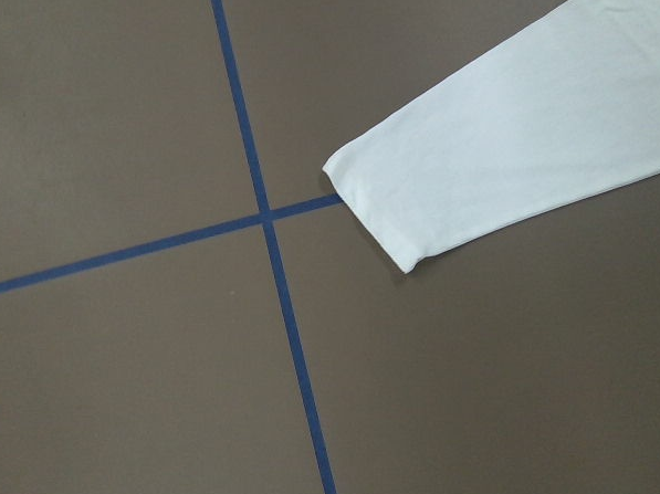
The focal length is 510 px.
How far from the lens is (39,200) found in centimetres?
49.3

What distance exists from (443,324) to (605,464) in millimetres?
176

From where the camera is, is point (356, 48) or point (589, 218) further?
point (356, 48)

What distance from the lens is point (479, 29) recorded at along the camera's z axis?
1.599 ft

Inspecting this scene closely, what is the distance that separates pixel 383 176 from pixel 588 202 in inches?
7.25

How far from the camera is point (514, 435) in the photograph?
44.3 centimetres

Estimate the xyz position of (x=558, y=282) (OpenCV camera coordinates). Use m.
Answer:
(0.201, 0.031, 0.456)

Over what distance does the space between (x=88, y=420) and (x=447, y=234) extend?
1.205 feet

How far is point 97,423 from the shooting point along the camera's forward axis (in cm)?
46.4

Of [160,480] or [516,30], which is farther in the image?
[516,30]

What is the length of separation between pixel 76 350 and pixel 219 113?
0.854ft

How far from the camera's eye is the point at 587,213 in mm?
462

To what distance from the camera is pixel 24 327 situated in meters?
0.48

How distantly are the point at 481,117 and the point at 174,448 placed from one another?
410 millimetres

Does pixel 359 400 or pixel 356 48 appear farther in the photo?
pixel 356 48

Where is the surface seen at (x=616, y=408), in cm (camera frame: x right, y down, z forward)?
(24.4, 13.8, 44.1)

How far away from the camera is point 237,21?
19.81 inches

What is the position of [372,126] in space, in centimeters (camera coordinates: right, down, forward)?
(3.9, -11.3, 48.3)

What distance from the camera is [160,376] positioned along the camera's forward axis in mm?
466

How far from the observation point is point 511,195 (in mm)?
467

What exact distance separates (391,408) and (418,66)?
315 millimetres
